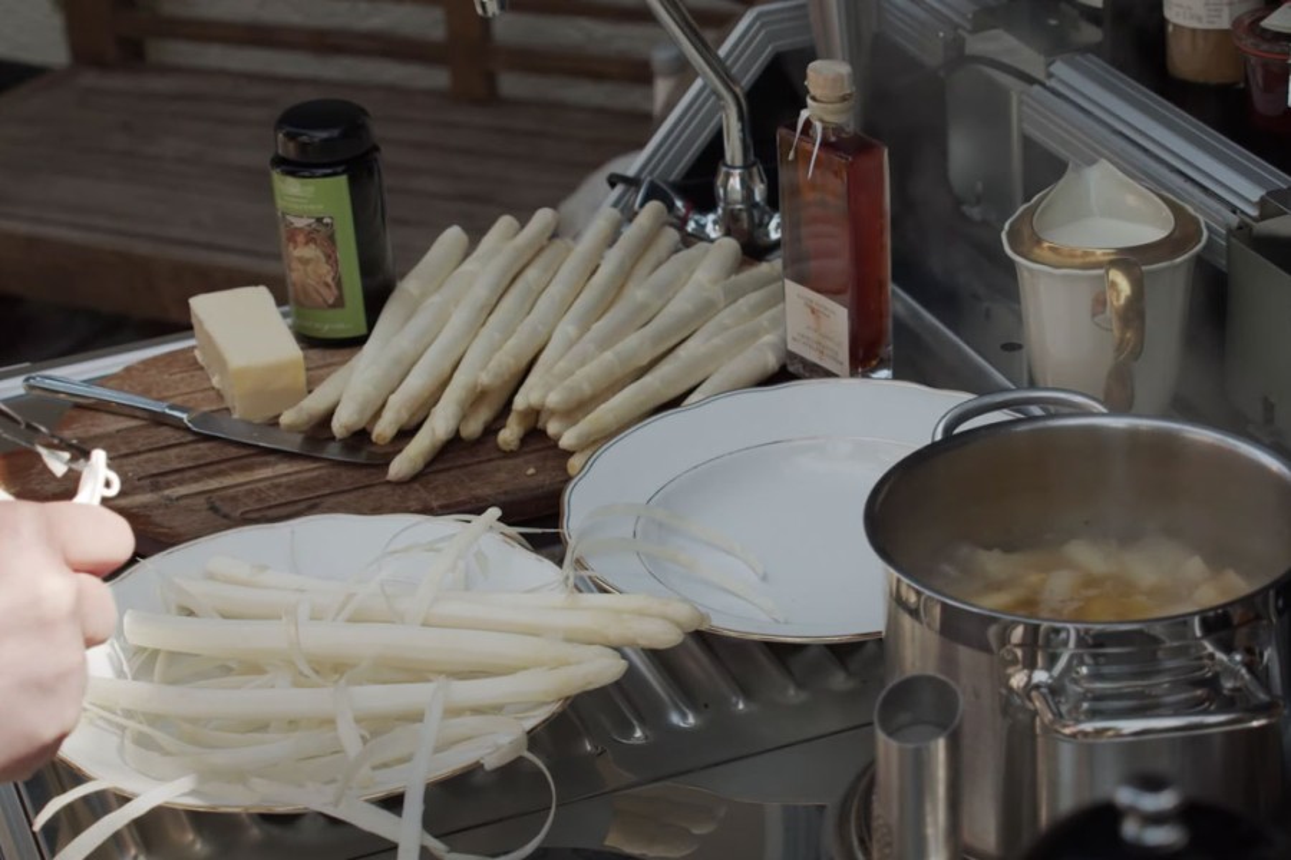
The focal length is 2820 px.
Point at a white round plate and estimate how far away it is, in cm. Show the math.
Pixel: (300, 558)
Endpoints: (59, 751), (498, 536)
Apparent size = √((498 - 59)² + (751 - 536)²) = 489 px
True size ≈ 21.2 cm
Depth = focal length · true size / apparent size = 2820 · 21.2 / 489 = 122.3 cm
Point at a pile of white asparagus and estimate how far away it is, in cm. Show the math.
Pixel: (555, 336)
Endpoints: (284, 413), (779, 288)
Apparent size = √((779 - 284)² + (413 - 288)²) = 511 px
True size ≈ 25.3 cm
Depth = focal length · true size / apparent size = 2820 · 25.3 / 511 = 139.6 cm
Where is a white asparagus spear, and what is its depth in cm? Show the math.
Pixel: (356, 694)
Endpoints: (89, 703), (618, 677)
Apparent size = √((618 - 89)² + (703 - 677)²) = 530 px
True size ≈ 20.7 cm
Depth = focal length · true size / apparent size = 2820 · 20.7 / 530 = 110.1 cm
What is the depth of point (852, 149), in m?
1.302
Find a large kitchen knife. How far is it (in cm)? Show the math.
Pixel: (207, 420)
Endpoints: (23, 383), (393, 457)
Apparent size = √((393 - 23)² + (457 - 383)²) = 377 px
True size ≈ 18.4 cm
Depth = focal length · true size / apparent size = 2820 · 18.4 / 377 = 137.6 cm
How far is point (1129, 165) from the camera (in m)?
1.291
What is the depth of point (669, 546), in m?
1.213
